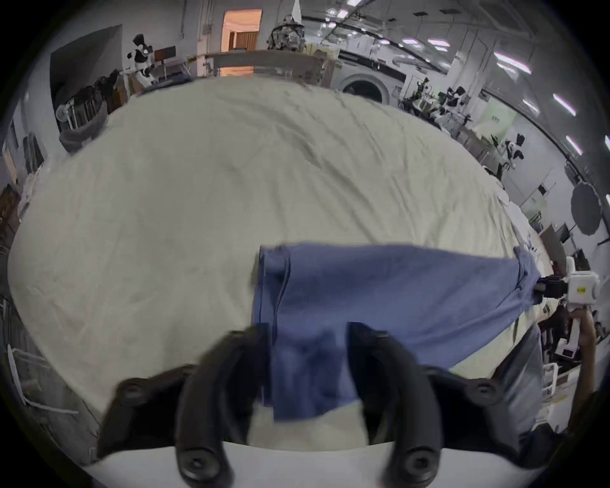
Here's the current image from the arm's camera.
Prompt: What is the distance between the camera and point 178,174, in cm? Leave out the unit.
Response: 18.3

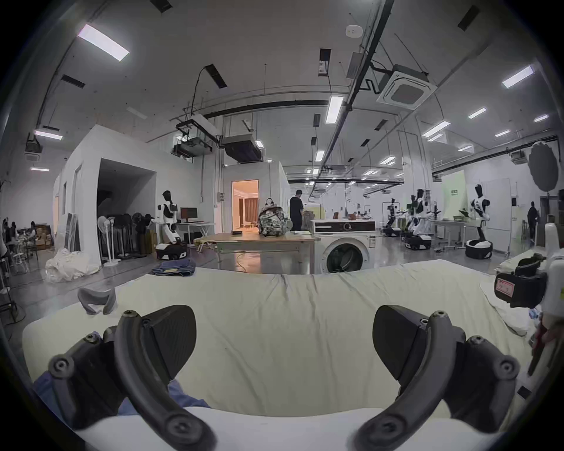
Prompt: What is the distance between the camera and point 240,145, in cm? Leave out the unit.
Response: 499.1

